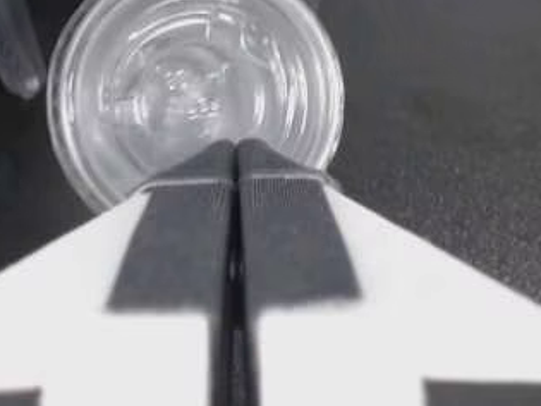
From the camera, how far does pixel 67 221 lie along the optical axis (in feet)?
0.609

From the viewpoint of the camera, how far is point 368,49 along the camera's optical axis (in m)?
0.206

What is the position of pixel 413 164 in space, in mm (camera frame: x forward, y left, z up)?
(201, -26, 7)

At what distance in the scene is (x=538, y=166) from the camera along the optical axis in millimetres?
206

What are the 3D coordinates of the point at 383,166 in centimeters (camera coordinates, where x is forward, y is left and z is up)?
(20.0, -2.1, 0.7)

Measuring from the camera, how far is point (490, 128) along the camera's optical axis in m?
0.206

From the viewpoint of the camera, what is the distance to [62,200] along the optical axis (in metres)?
0.186

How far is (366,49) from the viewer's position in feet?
0.675

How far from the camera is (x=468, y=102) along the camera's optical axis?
0.679 ft

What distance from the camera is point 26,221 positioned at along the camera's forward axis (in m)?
0.184

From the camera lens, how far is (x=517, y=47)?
21.2 centimetres

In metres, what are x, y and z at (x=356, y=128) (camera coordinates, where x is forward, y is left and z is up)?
(0.201, -0.016, 0.014)

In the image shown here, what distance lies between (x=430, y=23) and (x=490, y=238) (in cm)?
4.3
